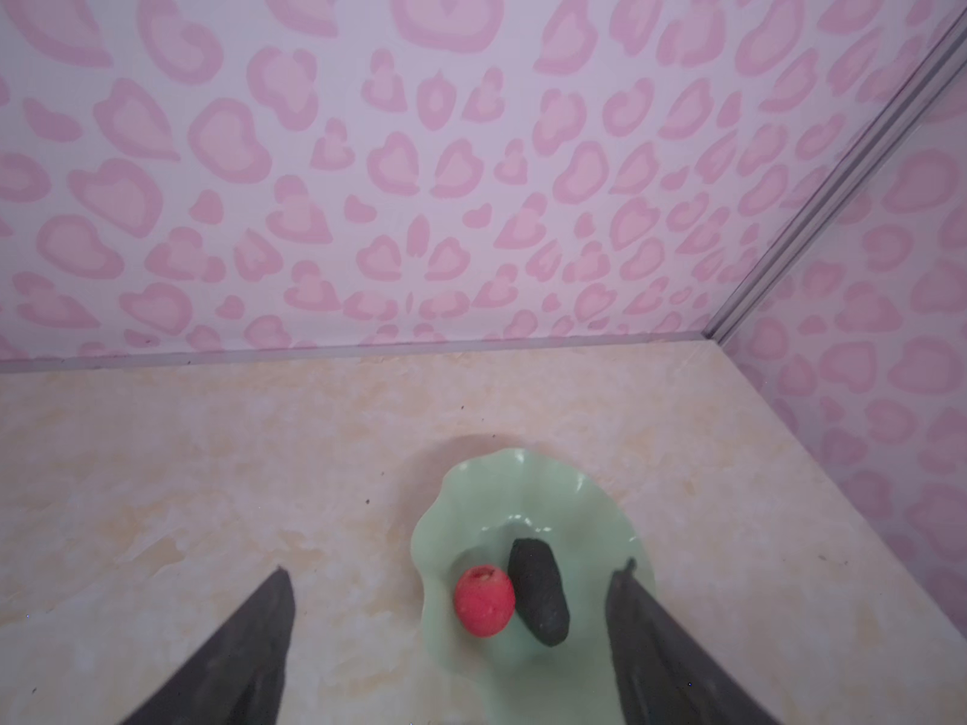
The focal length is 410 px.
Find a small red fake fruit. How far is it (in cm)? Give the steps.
Pixel: (483, 592)
Endpoints: (454, 601), (514, 601)
Size in pixels = 514 - 454 = 60 px
True size ≈ 5.3 cm
Depth = focal length · true size / size in pixels = 410 · 5.3 / 60 = 36.2 cm
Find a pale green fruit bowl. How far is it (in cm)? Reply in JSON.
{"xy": [512, 494], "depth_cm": 43.8}
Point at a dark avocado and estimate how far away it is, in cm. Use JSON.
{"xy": [540, 602], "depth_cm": 36.2}
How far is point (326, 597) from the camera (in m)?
0.373
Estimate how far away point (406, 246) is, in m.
0.511
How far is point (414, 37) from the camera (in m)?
0.367
